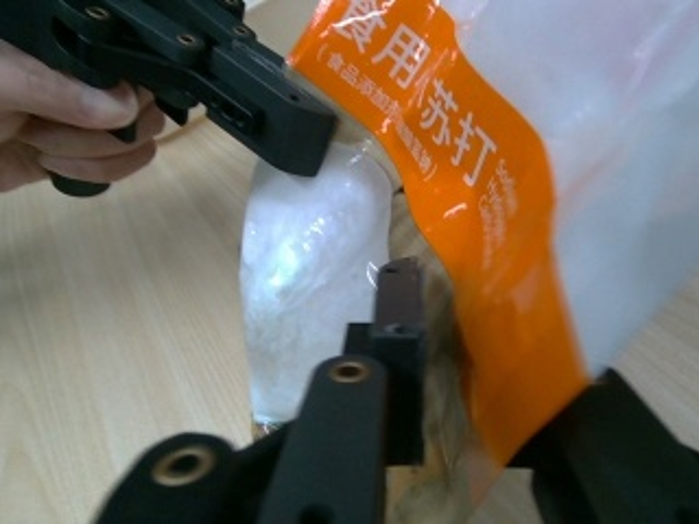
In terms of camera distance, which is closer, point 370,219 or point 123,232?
point 370,219

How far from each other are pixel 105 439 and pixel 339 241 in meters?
0.136

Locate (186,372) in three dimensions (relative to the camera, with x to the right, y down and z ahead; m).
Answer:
(-0.068, 0.046, 0.207)

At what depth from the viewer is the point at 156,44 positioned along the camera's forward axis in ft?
0.457

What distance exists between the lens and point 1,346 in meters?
0.262

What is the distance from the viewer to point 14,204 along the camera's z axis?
36.5 cm

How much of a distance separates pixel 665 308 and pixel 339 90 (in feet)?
0.417

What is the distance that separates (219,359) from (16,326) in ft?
0.454

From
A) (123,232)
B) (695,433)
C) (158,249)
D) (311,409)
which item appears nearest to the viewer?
(311,409)

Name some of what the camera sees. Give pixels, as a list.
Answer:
- bag [477, 219]

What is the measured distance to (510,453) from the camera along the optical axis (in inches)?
2.93

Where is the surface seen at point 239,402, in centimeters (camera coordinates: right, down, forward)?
(-4.2, 5.4, 18.7)

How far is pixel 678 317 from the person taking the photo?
5.79 inches

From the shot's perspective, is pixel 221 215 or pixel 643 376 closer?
pixel 643 376

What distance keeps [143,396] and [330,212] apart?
126mm

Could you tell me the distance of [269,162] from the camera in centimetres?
14.6

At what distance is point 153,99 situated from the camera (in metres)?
0.183

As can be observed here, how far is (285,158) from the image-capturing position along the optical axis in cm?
14.2
